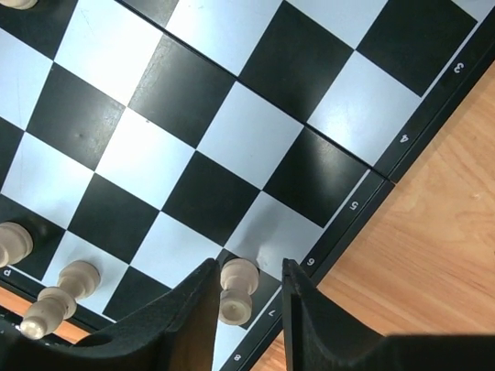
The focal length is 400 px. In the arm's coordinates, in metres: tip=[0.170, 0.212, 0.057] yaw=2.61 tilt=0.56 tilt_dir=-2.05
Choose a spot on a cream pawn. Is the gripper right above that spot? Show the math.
Cream pawn: at (236, 289)
Where the gripper would land: (254, 244)
Gap right in the image ≈ -0.005 m
Gap up in the image ≈ -0.011 m
Image right, in the arm's axes = (cos(yaw), sin(yaw)) = (cos(2.61), sin(2.61)) = (-0.862, 0.507)
Image up, in the arm's axes = (-sin(yaw), cos(yaw)) = (-0.507, -0.862)
Move = gap right * image right + gap up * image up = -0.005 * (-0.862, 0.507) + (-0.011) * (-0.507, -0.862) = (0.010, 0.007) m
New position = tip + move = (0.170, 0.212) + (0.010, 0.007) = (0.180, 0.219) m
Length of the move = sqrt(0.010^2 + 0.007^2) = 0.012 m
Lined up (within 0.02 m)? 0.012 < 0.02, so yes
